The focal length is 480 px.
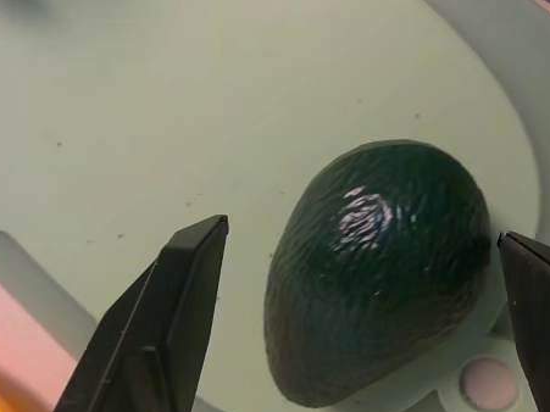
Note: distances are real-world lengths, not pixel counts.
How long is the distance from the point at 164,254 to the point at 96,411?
0.037 meters

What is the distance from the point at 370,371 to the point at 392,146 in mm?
62

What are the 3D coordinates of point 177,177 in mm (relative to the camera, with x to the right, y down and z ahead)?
(-41, -12, 208)

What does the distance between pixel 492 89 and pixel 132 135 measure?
0.148m

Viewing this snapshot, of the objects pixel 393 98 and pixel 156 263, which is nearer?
pixel 156 263

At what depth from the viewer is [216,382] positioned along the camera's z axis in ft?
0.668

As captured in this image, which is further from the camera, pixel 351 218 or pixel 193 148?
pixel 193 148

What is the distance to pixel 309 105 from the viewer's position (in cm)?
18.5

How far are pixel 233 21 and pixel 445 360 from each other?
15.5 centimetres

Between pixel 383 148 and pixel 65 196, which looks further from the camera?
pixel 65 196

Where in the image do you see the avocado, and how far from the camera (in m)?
[376,268], 0.115 m

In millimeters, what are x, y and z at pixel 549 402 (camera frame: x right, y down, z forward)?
(54, 39, 89)

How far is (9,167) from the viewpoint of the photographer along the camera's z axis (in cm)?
24.5

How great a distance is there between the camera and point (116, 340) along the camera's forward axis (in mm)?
81

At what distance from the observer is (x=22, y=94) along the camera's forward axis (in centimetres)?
24.1

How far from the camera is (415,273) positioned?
11.3cm

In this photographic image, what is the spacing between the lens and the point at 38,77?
237mm

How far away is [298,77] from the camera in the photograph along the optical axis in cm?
18.7
